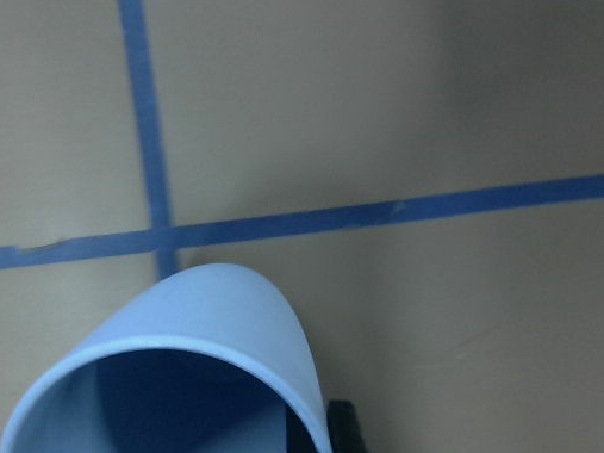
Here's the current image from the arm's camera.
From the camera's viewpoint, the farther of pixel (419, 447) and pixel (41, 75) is pixel (419, 447).
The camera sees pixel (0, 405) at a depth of 0.252 m.
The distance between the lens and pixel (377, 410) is 0.257 m.
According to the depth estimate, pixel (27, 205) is 0.234 m from the camera.
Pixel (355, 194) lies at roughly 0.237 m from the camera.
